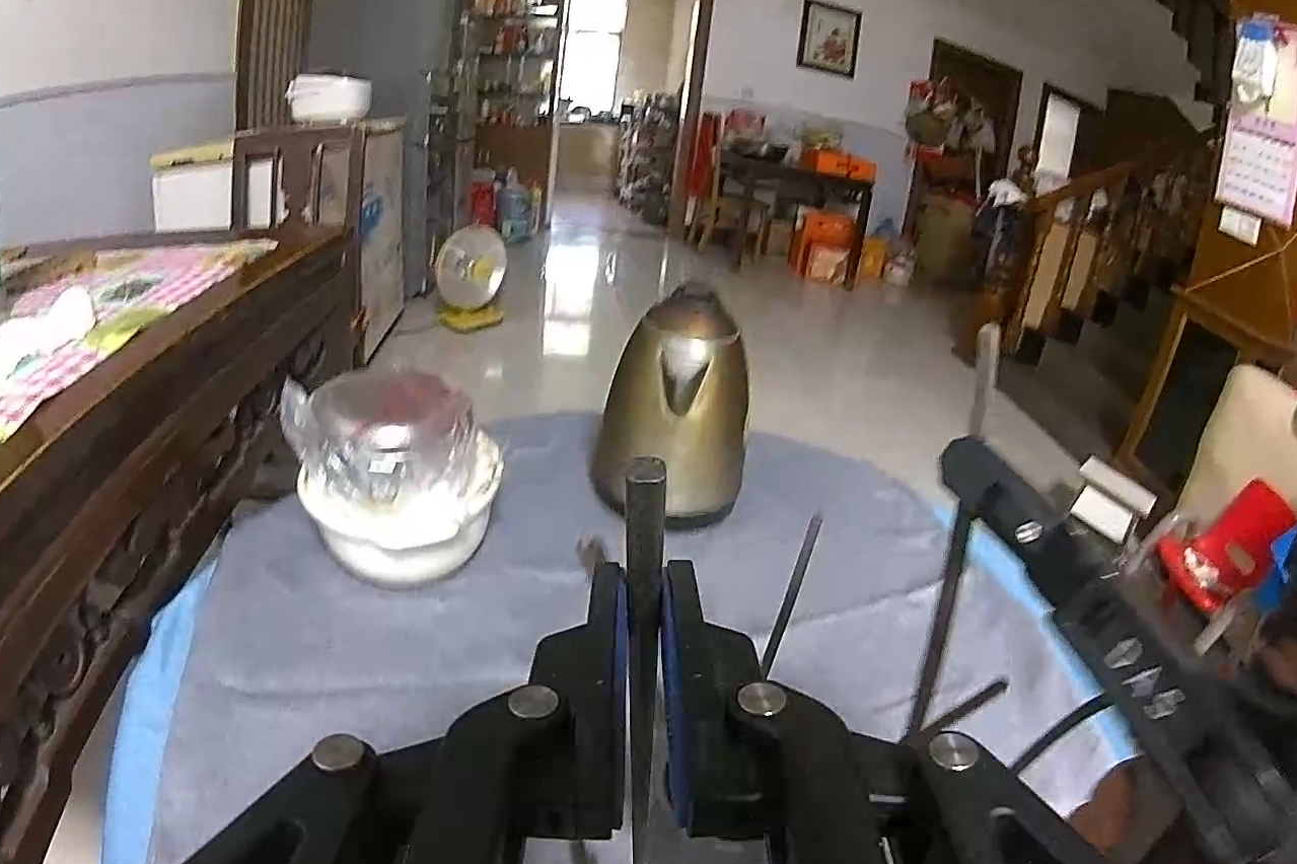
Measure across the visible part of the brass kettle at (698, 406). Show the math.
Actual size ≈ 13.4 cm
Endpoints: (611, 383), (747, 419)
Size in the image = √((747 − 611)² + (419 − 383)²) = 141 px
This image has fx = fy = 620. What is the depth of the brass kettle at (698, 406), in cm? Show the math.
Distance = focal length × actual size ÷ size in the image = 620 × 13.4 ÷ 141 = 58.9 cm
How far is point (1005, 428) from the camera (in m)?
2.29
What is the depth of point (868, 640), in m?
0.50
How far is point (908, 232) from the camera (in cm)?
453.9
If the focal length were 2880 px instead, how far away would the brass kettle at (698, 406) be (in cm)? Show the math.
Distance = focal length × actual size ÷ size in the image = 2880 × 13.4 ÷ 141 = 273.7 cm
